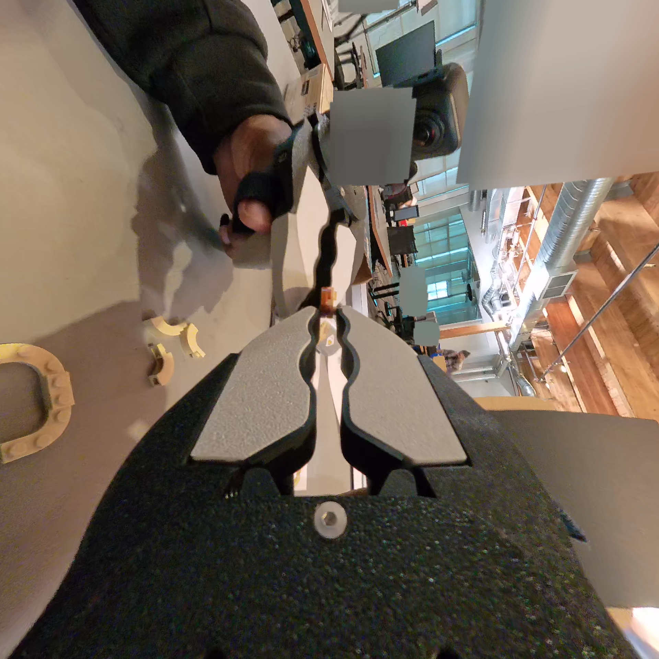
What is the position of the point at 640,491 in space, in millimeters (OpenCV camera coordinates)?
(546, 284, 485)

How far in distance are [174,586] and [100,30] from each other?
298 mm

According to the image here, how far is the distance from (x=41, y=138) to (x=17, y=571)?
200 mm

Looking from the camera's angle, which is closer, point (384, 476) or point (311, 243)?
point (384, 476)

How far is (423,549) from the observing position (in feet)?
0.15

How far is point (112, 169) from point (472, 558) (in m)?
0.25

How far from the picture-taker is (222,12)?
7.46 inches

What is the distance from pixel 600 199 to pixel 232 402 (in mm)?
4126

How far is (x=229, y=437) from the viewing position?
67 mm

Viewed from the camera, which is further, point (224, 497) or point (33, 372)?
point (33, 372)

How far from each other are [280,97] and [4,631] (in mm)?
333

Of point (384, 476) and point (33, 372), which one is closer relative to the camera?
point (384, 476)

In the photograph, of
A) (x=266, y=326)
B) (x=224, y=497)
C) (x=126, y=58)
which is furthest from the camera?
(x=266, y=326)

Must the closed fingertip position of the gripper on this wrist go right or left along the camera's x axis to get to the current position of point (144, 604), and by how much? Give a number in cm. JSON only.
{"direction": "left", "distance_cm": 2.7}

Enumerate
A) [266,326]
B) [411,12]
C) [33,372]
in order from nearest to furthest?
[33,372], [266,326], [411,12]

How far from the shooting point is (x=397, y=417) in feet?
0.24

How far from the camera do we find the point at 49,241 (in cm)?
13.9

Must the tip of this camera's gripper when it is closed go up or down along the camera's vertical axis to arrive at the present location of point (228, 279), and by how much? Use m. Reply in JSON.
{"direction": "up", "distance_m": 0.038}

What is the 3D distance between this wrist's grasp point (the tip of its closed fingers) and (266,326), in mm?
176

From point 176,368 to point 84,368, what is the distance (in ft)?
0.18

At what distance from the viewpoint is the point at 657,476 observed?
501 mm

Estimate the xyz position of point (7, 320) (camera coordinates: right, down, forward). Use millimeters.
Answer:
(-140, -4, 120)

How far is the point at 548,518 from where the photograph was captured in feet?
0.18

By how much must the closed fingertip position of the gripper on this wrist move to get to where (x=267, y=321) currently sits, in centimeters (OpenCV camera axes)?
(-7.0, 0.0, 16.7)

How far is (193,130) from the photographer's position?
211 mm

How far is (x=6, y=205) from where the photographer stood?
126 millimetres

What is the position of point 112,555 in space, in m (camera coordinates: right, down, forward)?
(-0.038, 0.039, 0.048)
